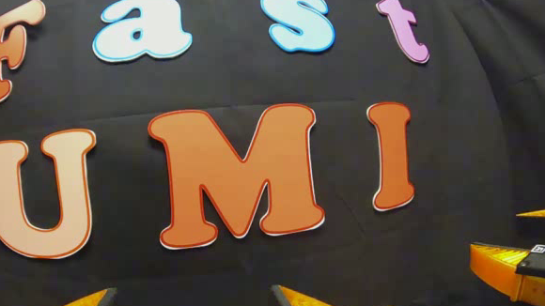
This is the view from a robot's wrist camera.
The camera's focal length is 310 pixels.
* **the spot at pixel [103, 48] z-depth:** 0.579 meters
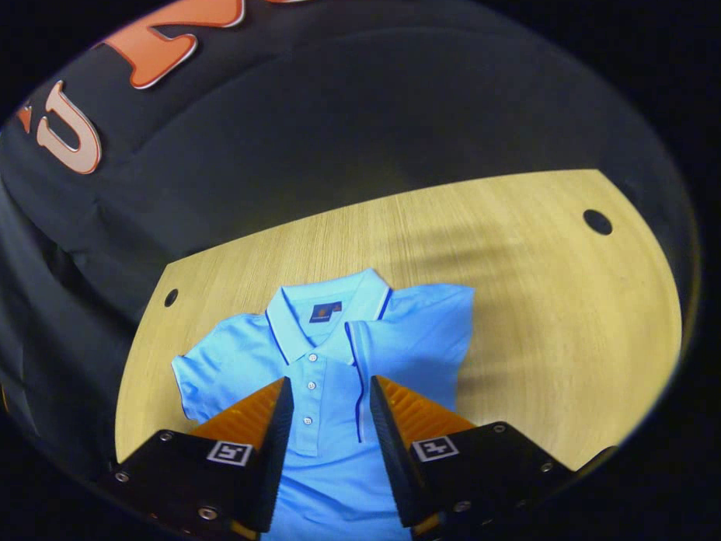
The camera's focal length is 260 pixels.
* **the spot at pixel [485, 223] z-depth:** 0.299 meters
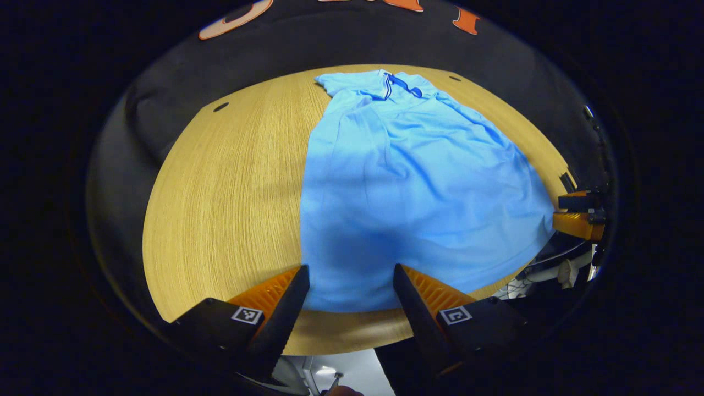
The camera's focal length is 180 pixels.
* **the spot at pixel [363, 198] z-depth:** 0.171 meters
